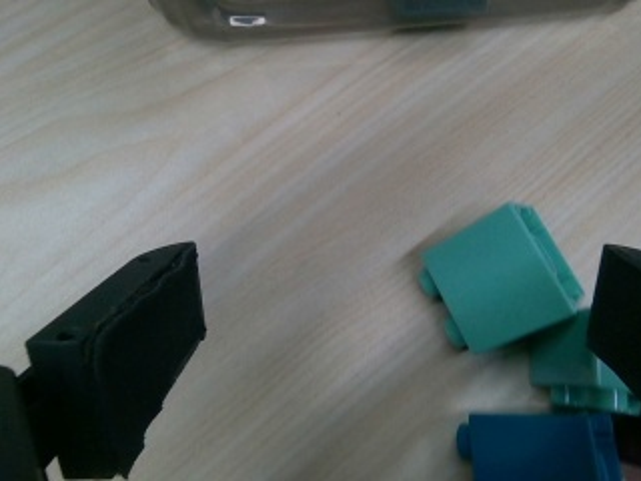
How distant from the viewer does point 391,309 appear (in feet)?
0.429

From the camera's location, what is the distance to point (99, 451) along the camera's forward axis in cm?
6.4

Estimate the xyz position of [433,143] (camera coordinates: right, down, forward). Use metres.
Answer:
(0.039, -0.034, 0.148)

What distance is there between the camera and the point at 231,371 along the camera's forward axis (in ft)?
0.410

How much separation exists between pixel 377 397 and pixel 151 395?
68 millimetres

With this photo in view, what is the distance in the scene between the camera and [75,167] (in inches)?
5.62

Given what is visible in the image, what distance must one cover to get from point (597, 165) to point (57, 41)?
19.4cm

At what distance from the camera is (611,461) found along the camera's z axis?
3.82 inches

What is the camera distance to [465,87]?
0.510ft

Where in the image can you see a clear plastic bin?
[233,19]

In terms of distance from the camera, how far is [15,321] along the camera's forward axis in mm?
128

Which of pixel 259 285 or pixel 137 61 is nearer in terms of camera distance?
pixel 259 285

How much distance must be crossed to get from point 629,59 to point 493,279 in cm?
12.6

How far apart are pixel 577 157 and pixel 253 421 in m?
0.139

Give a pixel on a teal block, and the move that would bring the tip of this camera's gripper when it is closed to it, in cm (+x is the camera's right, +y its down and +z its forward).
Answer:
(497,277), offset (2.7, 0.2, -0.3)

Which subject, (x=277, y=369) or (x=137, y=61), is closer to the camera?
(x=277, y=369)

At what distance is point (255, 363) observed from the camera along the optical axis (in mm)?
126

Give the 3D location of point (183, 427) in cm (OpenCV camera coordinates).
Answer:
(-3.7, 5.1, 12.0)

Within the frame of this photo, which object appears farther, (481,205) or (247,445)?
(481,205)
